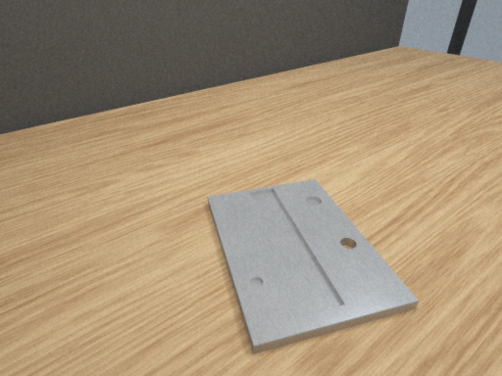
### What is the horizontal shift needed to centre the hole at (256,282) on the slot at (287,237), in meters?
0.063

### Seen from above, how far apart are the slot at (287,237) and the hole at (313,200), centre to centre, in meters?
0.070

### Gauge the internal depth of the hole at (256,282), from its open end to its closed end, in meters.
0.003

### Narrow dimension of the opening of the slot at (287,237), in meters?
0.030

